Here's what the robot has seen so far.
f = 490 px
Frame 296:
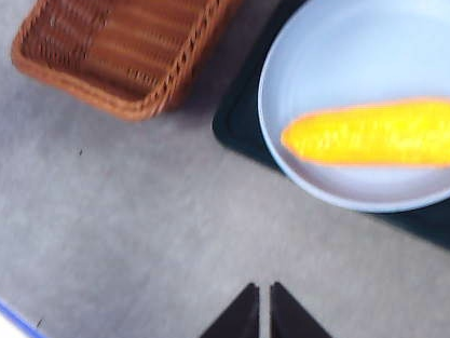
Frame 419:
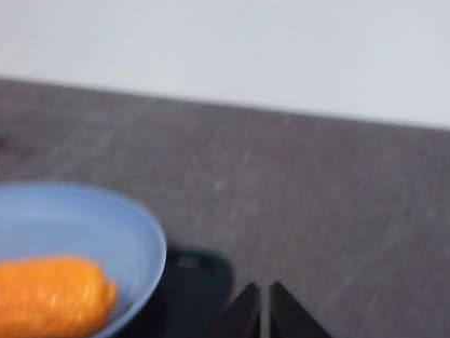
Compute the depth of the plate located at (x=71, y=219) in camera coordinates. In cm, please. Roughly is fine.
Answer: 40
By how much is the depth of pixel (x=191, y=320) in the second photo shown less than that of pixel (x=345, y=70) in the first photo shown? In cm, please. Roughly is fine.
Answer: 9
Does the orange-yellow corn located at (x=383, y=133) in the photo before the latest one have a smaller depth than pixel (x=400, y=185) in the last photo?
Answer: yes
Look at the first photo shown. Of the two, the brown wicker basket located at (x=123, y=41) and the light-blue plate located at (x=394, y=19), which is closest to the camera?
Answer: light-blue plate
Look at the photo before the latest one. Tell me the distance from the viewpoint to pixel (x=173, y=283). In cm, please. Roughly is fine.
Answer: 40
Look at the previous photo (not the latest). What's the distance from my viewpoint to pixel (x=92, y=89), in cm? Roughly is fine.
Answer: 42
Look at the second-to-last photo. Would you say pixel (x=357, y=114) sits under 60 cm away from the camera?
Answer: yes
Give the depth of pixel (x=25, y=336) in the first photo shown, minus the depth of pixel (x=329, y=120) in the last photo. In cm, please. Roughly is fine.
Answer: -28
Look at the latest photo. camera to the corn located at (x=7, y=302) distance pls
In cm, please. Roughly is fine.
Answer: 27
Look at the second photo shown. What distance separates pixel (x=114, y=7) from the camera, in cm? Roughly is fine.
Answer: 73
